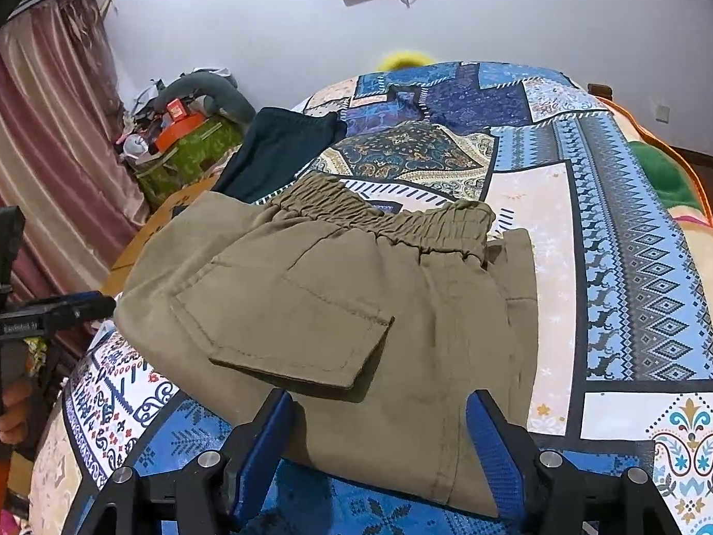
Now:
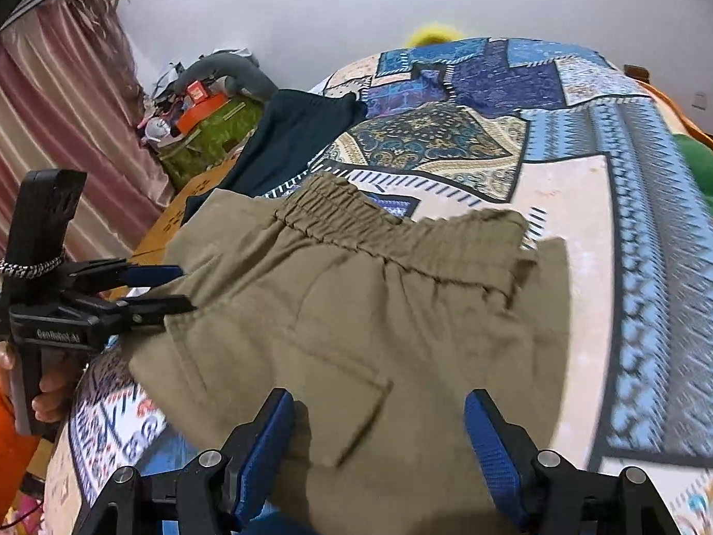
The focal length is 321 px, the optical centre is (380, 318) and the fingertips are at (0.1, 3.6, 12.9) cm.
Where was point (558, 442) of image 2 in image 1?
[541, 382]
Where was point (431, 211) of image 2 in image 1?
[412, 209]
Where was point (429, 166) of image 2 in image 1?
[409, 175]
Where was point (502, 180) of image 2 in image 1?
[474, 187]
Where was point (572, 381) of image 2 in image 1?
[547, 336]
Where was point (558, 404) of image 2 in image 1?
[537, 354]
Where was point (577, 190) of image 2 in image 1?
[541, 193]
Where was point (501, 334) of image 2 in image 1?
[480, 284]
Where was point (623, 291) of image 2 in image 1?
[585, 266]
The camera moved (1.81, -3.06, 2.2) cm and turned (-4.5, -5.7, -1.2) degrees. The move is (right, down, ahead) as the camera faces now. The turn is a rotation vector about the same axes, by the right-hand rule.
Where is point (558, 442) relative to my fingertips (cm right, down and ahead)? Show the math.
In image 1: (541, 382)
Lens distortion: too large to triangulate
Depth by eye: about 11.7 cm
Right of the camera: about 7.8 cm
Down from the camera: about 5.4 cm
Offset = (right, down, depth) - fingertips = (7.8, 5.4, 11.7) - (0.1, 3.6, 12.9) = (7.7, 1.8, -1.2) cm
Is that point where the fingertips would close? no
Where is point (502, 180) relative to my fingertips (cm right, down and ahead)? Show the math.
In image 1: (474, 187)
Lens distortion: too large to triangulate
Depth by eye: about 27.1 cm
Right of the camera: about 11.7 cm
Down from the camera: about -13.3 cm
Offset = (right, down, depth) - fingertips = (11.7, -13.3, 27.1) - (0.1, 3.6, 12.9) = (11.6, -16.9, 14.2) cm
Is that point where the fingertips would close? no
